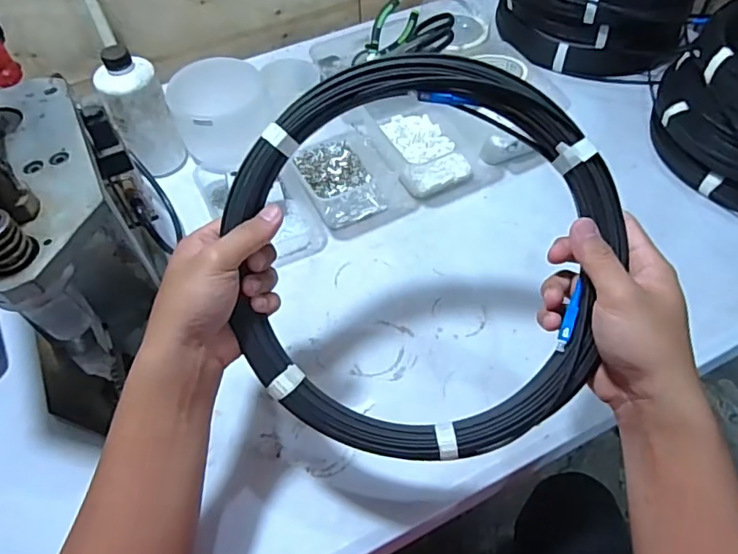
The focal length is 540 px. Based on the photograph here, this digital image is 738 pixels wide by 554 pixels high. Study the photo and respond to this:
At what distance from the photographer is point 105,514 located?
34.5cm

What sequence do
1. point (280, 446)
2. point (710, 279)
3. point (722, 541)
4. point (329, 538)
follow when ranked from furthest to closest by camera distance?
point (710, 279) → point (280, 446) → point (329, 538) → point (722, 541)

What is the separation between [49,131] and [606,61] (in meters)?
0.729

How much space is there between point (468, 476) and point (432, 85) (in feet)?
1.081

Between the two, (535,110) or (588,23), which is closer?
(535,110)

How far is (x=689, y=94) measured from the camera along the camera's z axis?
2.100 ft

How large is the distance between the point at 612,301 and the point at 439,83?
18.7cm

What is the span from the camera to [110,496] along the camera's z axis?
0.348m

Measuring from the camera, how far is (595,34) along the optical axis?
0.769 m

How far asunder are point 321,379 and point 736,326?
0.427m

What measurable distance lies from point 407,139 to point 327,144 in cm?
10.9

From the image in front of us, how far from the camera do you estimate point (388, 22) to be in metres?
0.788

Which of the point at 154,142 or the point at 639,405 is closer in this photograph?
the point at 639,405

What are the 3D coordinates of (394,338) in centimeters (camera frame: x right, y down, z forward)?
(2.7, 6.4, 57.1)

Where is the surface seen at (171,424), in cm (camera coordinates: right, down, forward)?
(-13.1, 9.8, 36.0)

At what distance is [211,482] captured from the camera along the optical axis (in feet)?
1.598

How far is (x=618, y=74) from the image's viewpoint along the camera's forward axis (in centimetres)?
79.9

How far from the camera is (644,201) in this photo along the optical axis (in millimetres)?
672

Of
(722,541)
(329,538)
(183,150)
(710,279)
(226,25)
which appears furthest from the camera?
(226,25)

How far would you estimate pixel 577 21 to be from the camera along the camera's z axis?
757 millimetres

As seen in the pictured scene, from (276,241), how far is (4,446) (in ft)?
1.104

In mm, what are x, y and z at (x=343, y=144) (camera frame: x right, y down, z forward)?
(-35, -181, 742)
